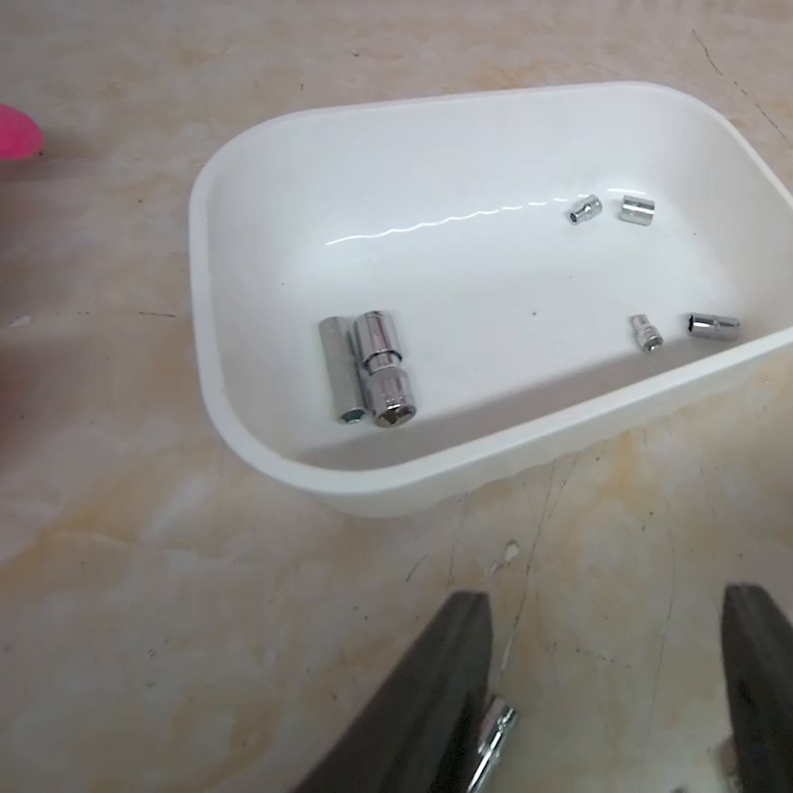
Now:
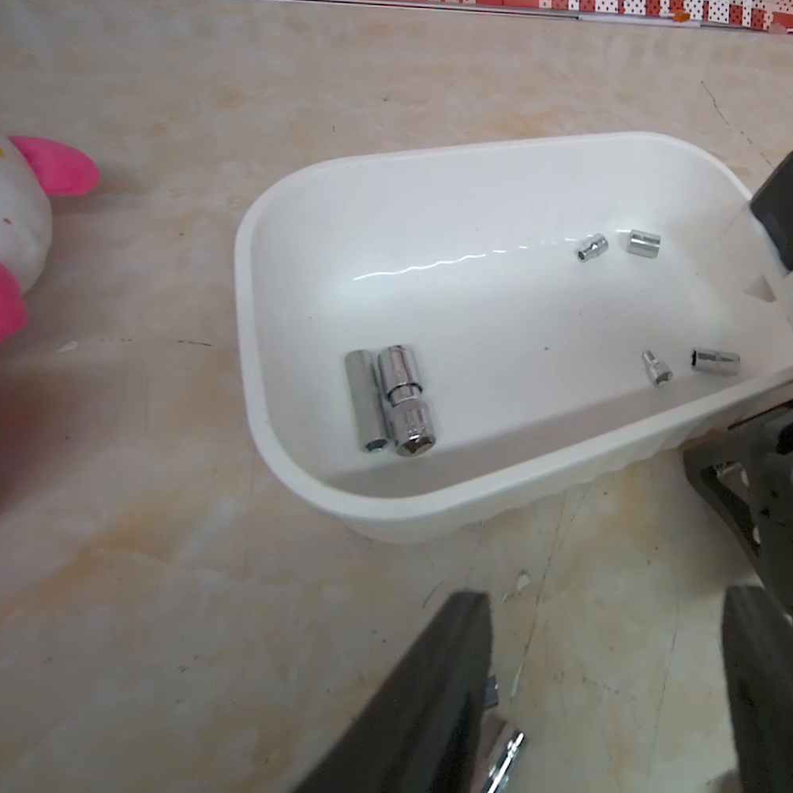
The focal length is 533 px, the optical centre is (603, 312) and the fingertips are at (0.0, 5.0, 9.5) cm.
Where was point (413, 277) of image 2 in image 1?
[393, 240]
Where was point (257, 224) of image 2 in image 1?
[214, 183]
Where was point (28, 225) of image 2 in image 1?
out of view
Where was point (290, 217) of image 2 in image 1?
[251, 175]
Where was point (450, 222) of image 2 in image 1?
[429, 181]
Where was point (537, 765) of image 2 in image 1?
[529, 737]
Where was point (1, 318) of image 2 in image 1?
out of view
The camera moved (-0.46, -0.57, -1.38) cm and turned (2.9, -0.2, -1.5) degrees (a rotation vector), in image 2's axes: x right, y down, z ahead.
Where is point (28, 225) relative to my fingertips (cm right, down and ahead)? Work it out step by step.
Match in image 1: out of view, so can't triangulate
Depth: about 21.1 cm
Right of the camera: about -22.9 cm
Down from the camera: about -3.2 cm
Offset = (right, down, depth) - fingertips = (-22.9, -3.2, 21.1) - (0.0, 5.0, 9.5) = (-22.9, -8.2, 11.6) cm
Between the fingers? no
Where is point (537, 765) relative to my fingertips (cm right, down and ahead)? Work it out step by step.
Match in image 1: (529, 737)
Lens distortion: small
Without the rotation = (529, 737) rotated by (-2.9, 0.2, 1.5) degrees = (516, 781)
Shift in x = 516 - 537 = -21 px
Pixels from centre = 516 - 603 = -87 px
Depth = (focal length * move right - pixels from centre * move ahead) / shift = (533 * (-0.46) - (-87) * (-1.38)) / (-21) = (-245.18 - 120.06) / (-21) = -365.24 / (-21) = 17.4 cm
Right of the camera: about -2.2 cm
Down from the camera: about 13.9 cm
Offset = (right, down, depth) - fingertips = (-2.2, 13.9, 17.4) - (0.0, 5.0, 9.5) = (-2.2, 8.9, 7.9) cm
Between the fingers? no
